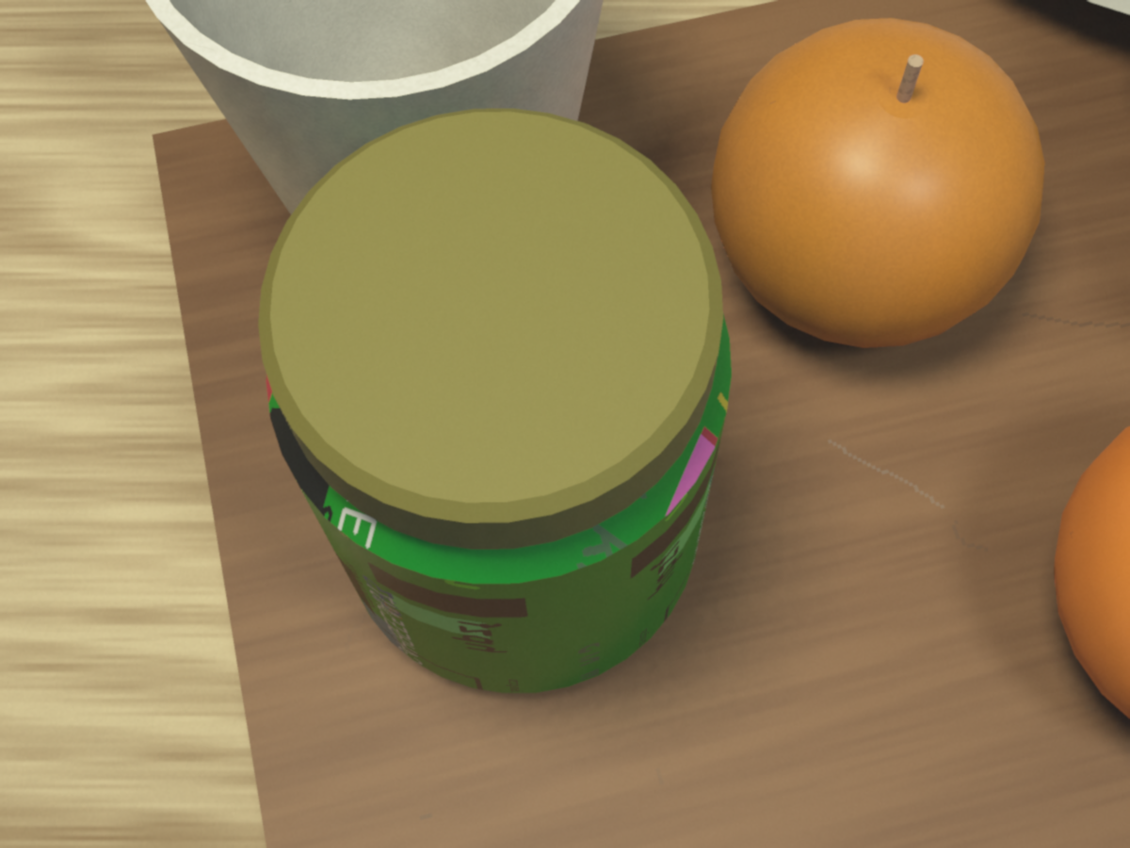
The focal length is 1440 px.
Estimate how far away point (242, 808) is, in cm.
26.3
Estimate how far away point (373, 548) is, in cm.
20.0
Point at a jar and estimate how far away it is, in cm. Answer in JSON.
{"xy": [501, 389], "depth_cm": 18.7}
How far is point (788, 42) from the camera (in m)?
0.324
